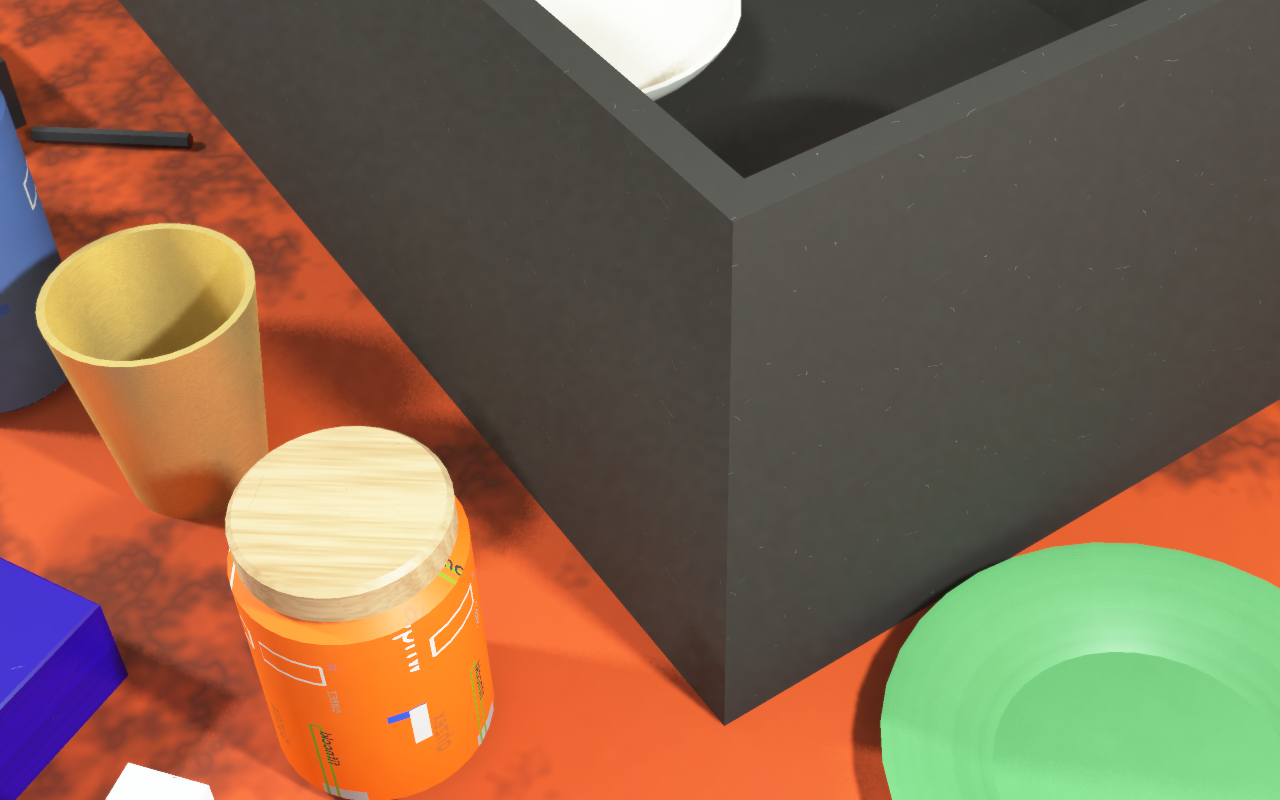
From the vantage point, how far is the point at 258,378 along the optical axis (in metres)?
0.627

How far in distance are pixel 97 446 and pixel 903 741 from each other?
340 millimetres

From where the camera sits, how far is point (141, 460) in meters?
0.619

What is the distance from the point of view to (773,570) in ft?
1.746

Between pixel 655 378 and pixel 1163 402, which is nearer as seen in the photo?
pixel 655 378

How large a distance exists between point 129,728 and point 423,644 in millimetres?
139

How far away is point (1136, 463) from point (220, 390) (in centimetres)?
33.9

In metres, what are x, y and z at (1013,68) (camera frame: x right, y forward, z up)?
(0.102, 0.463, 0.090)

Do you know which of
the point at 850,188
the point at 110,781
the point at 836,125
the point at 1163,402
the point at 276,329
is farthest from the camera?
the point at 836,125

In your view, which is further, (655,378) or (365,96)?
(365,96)

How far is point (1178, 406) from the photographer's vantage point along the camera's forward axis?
0.628 meters

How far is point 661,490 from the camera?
0.535 metres

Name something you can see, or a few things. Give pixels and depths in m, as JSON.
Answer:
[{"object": "jar", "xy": [362, 610], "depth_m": 0.487}]

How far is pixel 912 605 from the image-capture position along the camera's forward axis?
0.602 m

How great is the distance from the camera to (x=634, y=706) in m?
0.582

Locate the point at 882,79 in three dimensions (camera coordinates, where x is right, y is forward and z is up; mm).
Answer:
(119, 834, 158)

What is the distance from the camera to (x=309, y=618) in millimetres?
489

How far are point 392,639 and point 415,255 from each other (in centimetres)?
19.9
